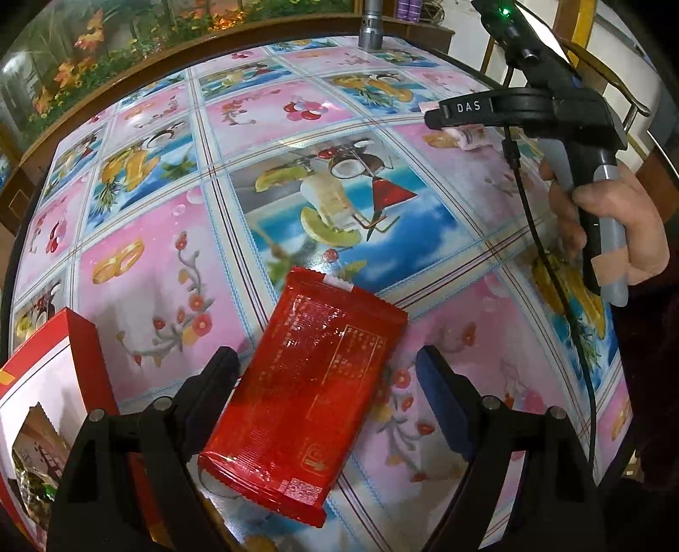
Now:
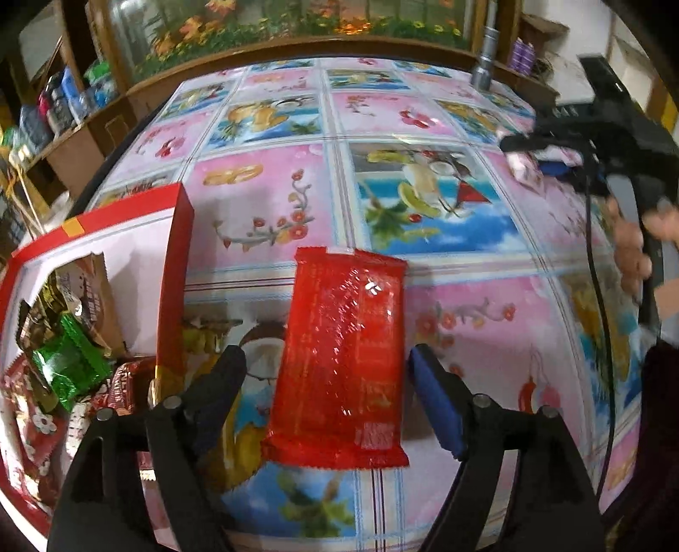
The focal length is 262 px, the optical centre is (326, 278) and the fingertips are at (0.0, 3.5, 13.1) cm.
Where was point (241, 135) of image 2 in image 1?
[116, 201]
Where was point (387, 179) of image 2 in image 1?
[284, 211]
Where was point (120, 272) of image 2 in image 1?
[63, 418]
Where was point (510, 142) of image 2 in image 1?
[435, 118]
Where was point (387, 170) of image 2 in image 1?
[282, 197]
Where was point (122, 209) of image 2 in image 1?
[32, 347]
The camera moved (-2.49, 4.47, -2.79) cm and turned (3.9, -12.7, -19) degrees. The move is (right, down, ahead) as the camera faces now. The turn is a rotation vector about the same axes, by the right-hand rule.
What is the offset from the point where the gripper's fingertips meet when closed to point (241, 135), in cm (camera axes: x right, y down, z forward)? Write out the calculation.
In image 1: (116, 201)
Lens distortion: too large to triangulate
Estimated depth ~ 23.9 cm
Right of the camera ~ -9.0 cm
Down from the camera ~ -15.2 cm
From the fingertips = (right, down, depth) - fingertips = (-9.0, -15.2, 23.9) - (0.0, 3.5, 13.1) = (-9.0, -18.7, 10.8) cm
Between the fingers? no
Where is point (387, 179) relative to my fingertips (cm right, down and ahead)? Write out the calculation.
In image 1: (284, 211)
Lens distortion: too large to triangulate
Estimated depth ~ 18.9 cm
Right of the camera ~ 4.7 cm
Down from the camera ~ -7.6 cm
From the fingertips = (right, down, depth) - fingertips = (4.7, -7.6, 18.9) - (0.0, 3.5, 13.1) = (4.7, -11.1, 5.8) cm
Between the fingers? no
